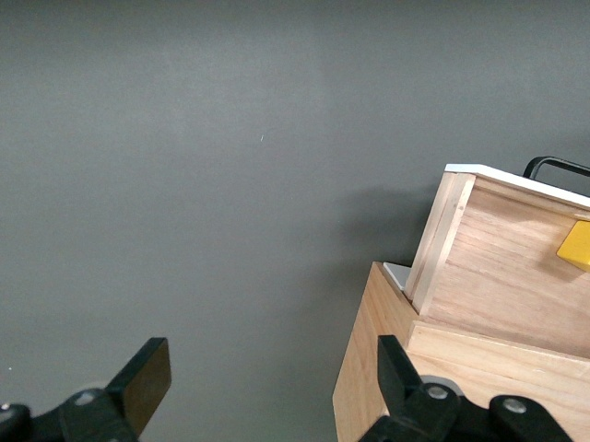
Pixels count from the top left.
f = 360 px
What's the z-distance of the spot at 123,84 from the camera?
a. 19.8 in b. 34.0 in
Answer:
a
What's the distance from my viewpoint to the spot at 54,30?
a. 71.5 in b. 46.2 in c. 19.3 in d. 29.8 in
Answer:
c
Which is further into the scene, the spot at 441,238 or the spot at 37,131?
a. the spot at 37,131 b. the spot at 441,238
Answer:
a
